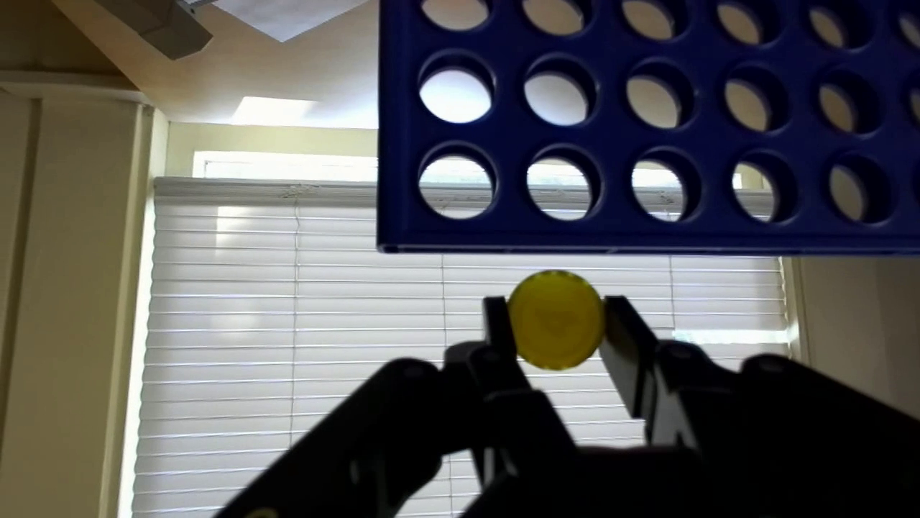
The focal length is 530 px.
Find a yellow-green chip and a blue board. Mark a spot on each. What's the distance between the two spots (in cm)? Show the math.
Yellow-green chip: at (554, 301), depth ~ 15.8 cm
Blue board: at (503, 51), depth ~ 17.0 cm
Gap in the image plane ~ 8.1 cm
Depth gap = 17.0 - 15.8 = 1.2 cm
Straight-line distance = sqrt(gap in the image plane**2 + depth gap**2) = sqrt(8.1**2 + 1.2**2) = 8.2 cm
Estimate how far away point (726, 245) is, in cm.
17.2
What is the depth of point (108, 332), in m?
0.63
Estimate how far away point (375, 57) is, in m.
0.51
